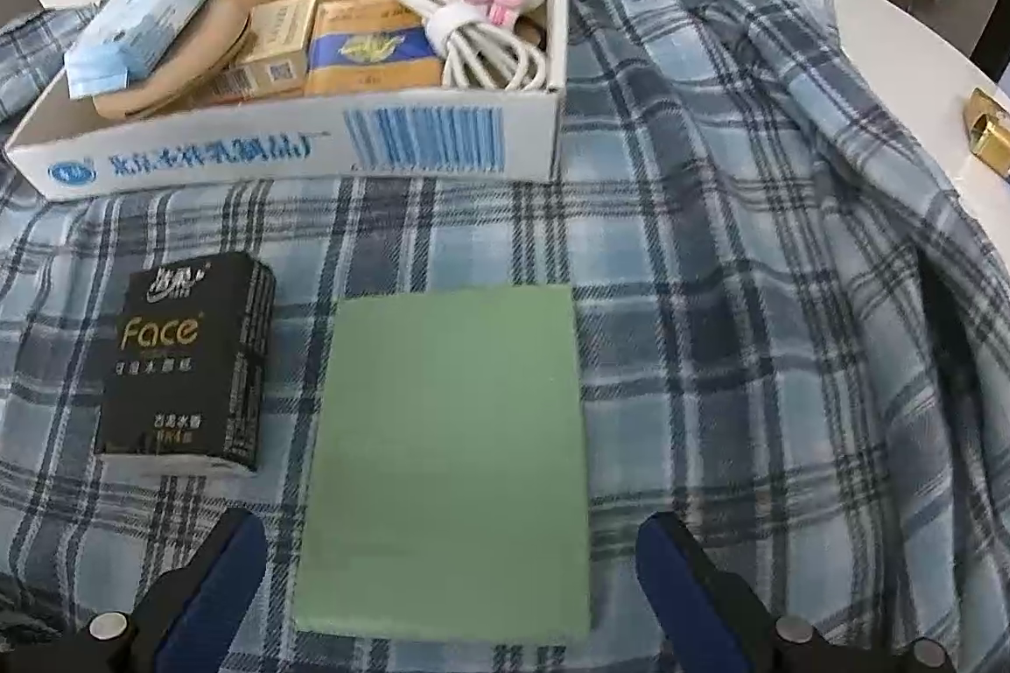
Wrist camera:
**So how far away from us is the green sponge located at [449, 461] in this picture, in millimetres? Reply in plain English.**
The green sponge located at [449, 461] has a depth from the camera of 133 millimetres.

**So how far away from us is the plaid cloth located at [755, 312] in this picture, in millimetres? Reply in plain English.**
The plaid cloth located at [755, 312] has a depth from the camera of 132 millimetres.

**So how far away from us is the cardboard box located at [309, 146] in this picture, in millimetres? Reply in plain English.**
The cardboard box located at [309, 146] has a depth from the camera of 165 millimetres.

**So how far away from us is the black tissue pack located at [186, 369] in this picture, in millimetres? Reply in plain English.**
The black tissue pack located at [186, 369] has a depth from the camera of 135 millimetres.

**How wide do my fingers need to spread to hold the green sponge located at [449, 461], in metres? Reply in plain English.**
Width-wise, the green sponge located at [449, 461] comes in at 0.072 metres.

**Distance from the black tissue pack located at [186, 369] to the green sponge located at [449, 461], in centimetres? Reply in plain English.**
The vector from the green sponge located at [449, 461] to the black tissue pack located at [186, 369] has a length of 7.5 centimetres.

